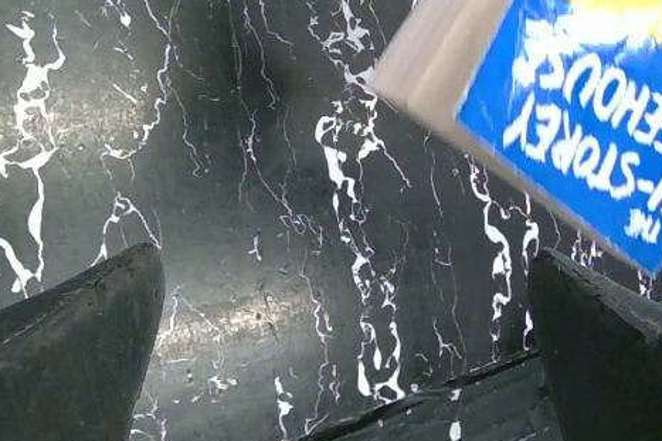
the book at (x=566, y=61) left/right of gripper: Right
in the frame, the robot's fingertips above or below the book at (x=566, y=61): Below
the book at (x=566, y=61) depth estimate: 7.4 inches
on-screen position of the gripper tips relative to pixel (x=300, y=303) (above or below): Above
